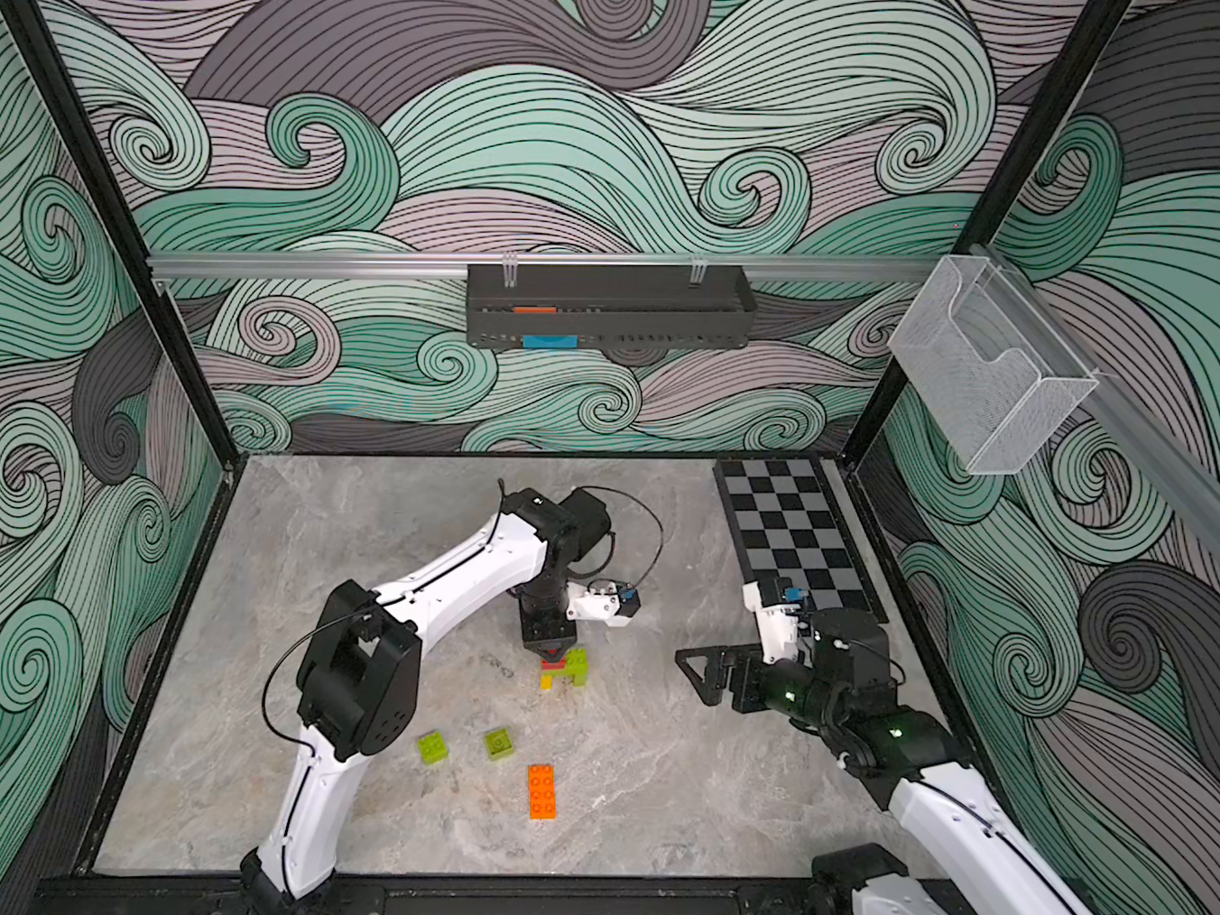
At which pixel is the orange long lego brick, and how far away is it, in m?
(542, 784), 0.849 m
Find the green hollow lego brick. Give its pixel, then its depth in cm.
(500, 744), 87.0 cm
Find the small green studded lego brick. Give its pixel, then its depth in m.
(432, 747), 0.868 m
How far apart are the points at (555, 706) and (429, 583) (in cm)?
43.3
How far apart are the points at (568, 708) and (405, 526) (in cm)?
43.2
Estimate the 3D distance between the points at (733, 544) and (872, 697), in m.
0.51
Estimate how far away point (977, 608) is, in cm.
95.7
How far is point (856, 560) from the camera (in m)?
1.03
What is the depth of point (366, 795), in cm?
84.5
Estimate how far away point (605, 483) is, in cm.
120.1
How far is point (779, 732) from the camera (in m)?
0.90
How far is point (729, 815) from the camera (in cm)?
83.0
